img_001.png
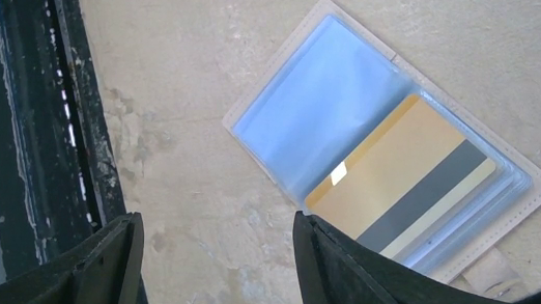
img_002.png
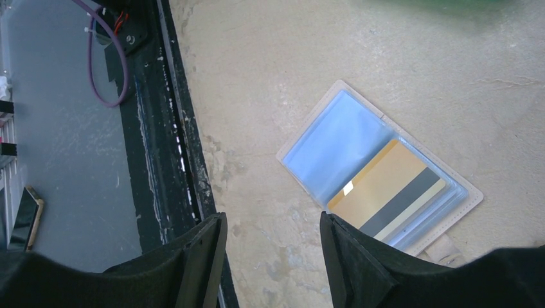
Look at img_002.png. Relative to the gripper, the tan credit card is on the right.
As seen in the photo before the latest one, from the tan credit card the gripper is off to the left.
